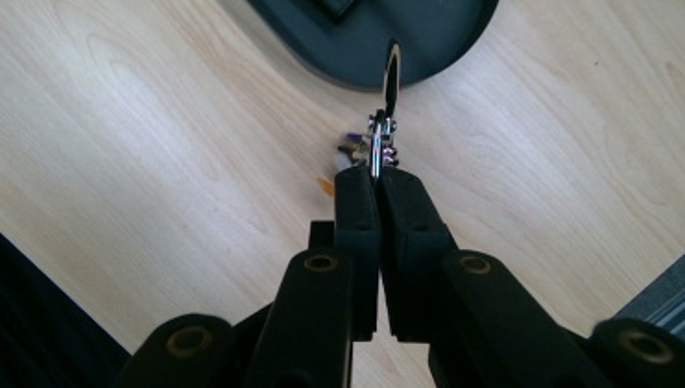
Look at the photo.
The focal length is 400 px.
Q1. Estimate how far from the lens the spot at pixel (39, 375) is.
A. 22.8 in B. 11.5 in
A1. B

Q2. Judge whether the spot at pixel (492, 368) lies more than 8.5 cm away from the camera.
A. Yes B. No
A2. B

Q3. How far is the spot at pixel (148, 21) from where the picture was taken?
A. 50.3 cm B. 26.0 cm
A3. B

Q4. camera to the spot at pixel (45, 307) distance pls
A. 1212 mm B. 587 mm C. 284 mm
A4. C

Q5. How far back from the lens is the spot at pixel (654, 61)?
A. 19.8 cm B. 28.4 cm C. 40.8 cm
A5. B

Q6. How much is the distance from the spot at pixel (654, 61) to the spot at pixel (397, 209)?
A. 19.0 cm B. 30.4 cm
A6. B

